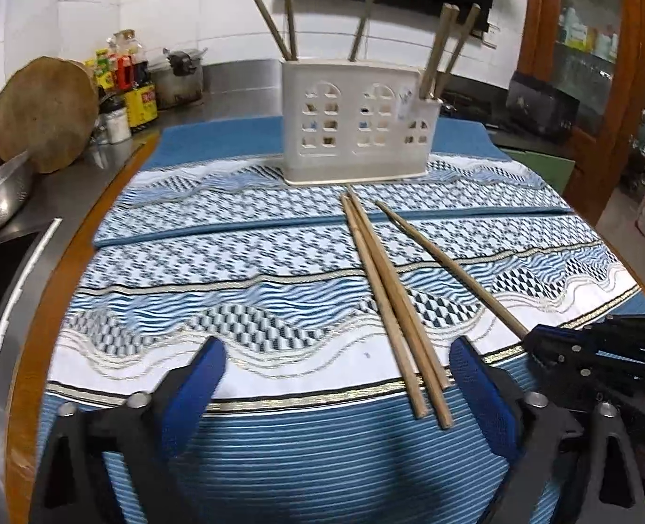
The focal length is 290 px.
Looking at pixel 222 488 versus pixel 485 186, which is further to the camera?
pixel 485 186

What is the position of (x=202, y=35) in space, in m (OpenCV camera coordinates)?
(-0.457, -0.827, 0.757)

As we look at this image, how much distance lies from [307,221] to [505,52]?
151.3 cm

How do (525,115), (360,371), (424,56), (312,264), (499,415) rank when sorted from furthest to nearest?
1. (424,56)
2. (525,115)
3. (312,264)
4. (360,371)
5. (499,415)

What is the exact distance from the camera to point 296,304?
0.212 m

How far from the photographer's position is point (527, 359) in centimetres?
17.4

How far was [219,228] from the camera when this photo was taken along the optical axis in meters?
0.266

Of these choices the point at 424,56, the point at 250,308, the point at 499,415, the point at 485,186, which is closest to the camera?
the point at 499,415

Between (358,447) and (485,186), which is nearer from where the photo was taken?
(358,447)

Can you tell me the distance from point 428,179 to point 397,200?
0.279ft

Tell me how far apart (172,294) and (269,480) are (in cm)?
15.7

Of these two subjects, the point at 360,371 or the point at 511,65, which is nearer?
the point at 360,371

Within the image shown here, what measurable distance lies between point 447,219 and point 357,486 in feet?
0.899

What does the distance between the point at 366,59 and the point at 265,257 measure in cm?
110.1

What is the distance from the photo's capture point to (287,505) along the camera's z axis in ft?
0.367

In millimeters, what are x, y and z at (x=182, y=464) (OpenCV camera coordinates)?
(-82, 116, 122)

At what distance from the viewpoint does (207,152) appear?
40.5cm

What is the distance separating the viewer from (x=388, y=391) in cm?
16.4

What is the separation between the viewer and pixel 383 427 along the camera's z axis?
0.147m

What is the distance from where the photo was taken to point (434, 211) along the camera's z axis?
0.990ft

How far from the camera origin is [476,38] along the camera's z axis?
89.7 cm

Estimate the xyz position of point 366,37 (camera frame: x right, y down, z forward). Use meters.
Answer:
(0.162, -0.886, 0.887)

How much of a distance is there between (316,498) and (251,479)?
36 mm
